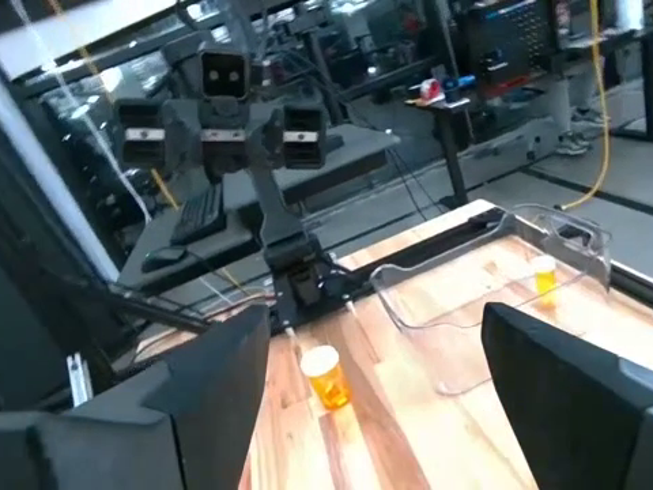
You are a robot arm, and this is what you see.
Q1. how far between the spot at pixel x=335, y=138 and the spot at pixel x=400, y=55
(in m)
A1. 2.80 m.

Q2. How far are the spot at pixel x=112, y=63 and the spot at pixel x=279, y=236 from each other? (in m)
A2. 3.57 m.

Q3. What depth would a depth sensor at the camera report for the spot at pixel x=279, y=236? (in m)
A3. 0.70 m.

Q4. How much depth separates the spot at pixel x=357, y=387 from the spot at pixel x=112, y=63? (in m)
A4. 2.97 m.

